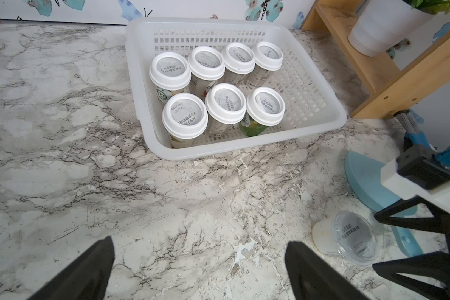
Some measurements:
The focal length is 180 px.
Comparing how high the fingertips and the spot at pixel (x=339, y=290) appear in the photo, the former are higher.
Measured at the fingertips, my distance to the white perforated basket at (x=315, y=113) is 34.5 centimetres.
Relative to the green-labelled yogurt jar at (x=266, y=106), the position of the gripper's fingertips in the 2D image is lower.
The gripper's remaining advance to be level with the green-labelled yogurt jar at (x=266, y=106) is 24.6 centimetres.
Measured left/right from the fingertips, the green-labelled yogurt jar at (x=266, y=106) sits 11.6 centimetres to the right.
